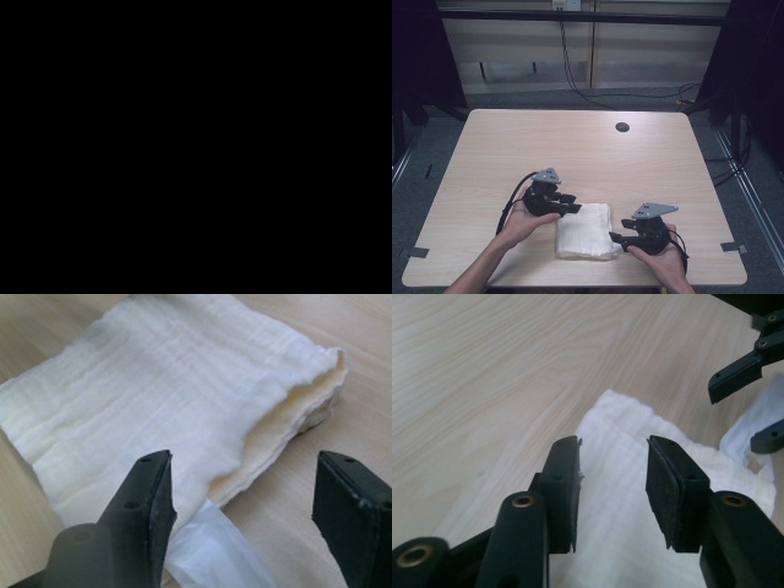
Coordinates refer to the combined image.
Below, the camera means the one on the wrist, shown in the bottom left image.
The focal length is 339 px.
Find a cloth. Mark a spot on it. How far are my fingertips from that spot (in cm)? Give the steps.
Where the fingertips would meet: at (240, 481), depth ≈ 11.2 cm
Cloth: at (181, 392), depth ≈ 17.4 cm
Forward = object depth − fingertip depth = 17.4 − 11.2 = 6.2 cm
Right of the fingertips ≈ -2.5 cm
Down from the fingertips ≈ -4.1 cm
Distance = √(forward² + right² + down²) = √(6.2² + (-2.5)² + (-4.1)²) = 7.8 cm
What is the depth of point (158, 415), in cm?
17.2
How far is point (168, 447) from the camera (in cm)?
15.9
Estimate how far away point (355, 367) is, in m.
0.178
